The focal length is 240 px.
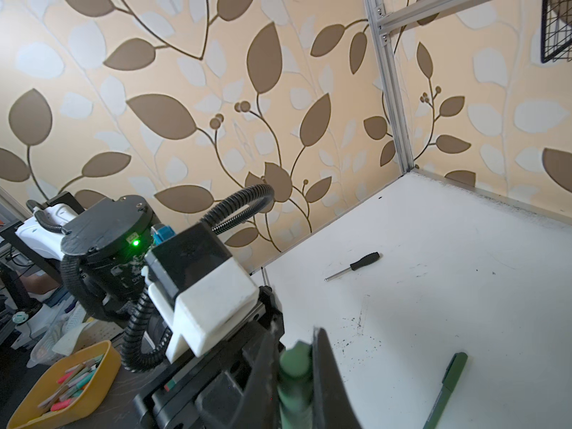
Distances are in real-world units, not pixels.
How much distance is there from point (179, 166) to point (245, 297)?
632mm

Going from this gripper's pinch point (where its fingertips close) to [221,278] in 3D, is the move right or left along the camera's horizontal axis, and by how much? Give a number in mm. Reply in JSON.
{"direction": "left", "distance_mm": 31}

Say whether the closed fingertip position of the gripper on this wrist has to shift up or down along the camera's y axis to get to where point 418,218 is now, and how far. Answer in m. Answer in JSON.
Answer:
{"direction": "up", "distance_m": 0.038}

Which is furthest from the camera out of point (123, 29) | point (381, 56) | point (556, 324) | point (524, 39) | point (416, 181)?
point (416, 181)

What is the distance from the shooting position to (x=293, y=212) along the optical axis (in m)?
0.811

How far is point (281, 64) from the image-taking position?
0.633m

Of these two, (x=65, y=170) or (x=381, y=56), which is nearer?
(x=65, y=170)

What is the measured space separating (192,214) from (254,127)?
0.299 meters

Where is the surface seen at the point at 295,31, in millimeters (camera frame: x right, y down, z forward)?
(27, -447, 614)

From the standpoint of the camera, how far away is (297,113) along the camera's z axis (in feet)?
2.273

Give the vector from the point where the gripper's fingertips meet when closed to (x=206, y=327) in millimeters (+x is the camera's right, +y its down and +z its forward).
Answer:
(-33, -6, 2)

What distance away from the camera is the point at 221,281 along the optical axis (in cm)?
10.9

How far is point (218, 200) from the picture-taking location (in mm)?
722

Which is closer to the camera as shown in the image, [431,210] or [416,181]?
[431,210]

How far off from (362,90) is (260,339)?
0.754m

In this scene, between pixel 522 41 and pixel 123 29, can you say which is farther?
pixel 123 29

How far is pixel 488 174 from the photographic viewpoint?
587 mm

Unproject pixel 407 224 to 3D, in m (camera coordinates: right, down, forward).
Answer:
(0.320, 0.025, 0.626)

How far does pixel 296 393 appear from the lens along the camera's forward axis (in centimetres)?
7.0

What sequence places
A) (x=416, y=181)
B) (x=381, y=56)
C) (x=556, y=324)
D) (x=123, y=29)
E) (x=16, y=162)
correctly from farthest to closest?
(x=416, y=181) → (x=381, y=56) → (x=16, y=162) → (x=123, y=29) → (x=556, y=324)

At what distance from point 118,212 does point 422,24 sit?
0.715 m

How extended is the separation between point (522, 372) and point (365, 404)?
223 mm

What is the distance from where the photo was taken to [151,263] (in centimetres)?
10.9

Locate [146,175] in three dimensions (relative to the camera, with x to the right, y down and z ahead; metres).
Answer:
(-0.367, -0.098, 0.644)

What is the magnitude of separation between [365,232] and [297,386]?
2.108 ft

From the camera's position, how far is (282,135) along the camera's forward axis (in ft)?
2.308

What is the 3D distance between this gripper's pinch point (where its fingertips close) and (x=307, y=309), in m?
0.502
